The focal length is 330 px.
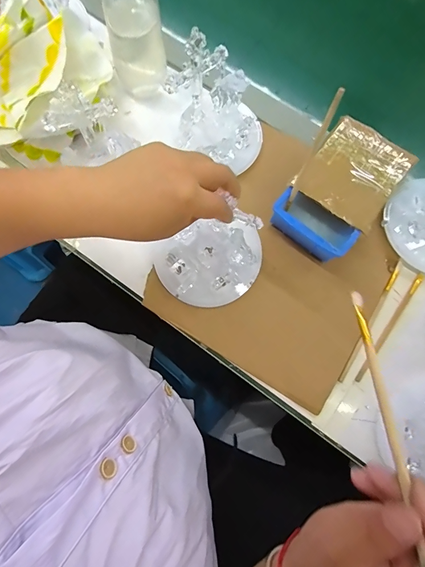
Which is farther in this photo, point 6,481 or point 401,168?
point 401,168

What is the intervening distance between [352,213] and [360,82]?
456 millimetres

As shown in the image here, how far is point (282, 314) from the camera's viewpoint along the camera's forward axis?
1.329 ft

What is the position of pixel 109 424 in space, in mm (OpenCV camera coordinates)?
(-79, 108, 254)

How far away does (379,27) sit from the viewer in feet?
1.97

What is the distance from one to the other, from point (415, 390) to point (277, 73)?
62.8 cm

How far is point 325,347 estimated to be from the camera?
1.303 ft

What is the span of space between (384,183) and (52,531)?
1.432ft

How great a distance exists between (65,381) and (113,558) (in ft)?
0.37

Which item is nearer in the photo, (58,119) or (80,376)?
(80,376)

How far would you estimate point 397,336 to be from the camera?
1.406ft

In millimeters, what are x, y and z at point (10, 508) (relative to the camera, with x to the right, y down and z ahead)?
(-114, 127, 184)

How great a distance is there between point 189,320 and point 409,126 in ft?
2.06

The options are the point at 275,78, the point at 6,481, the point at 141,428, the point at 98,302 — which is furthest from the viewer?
the point at 98,302

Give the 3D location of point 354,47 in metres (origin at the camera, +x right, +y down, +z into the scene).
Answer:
(0.265, -0.441, 0.634)

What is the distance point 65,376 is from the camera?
24.6 cm

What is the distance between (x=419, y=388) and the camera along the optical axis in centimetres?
40.4

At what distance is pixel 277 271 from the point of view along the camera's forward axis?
1.371ft

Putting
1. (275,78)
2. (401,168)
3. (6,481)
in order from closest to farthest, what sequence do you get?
(6,481) → (401,168) → (275,78)

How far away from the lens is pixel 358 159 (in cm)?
39.4

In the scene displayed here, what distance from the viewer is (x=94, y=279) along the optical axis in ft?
2.43

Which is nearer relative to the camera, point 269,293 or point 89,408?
point 89,408

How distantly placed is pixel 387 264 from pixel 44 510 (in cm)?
42.9
